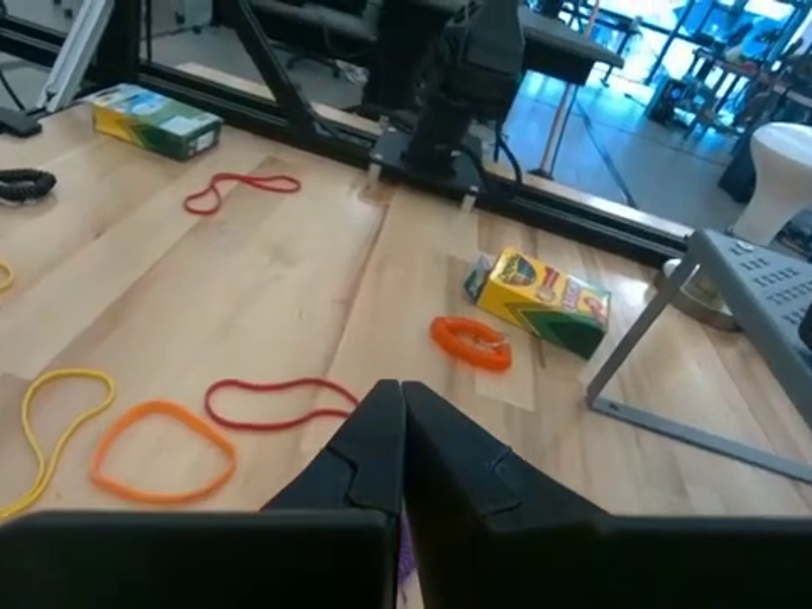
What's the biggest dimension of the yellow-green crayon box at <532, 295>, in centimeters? 11 centimeters
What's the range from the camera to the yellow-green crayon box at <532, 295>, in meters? 0.42 meters
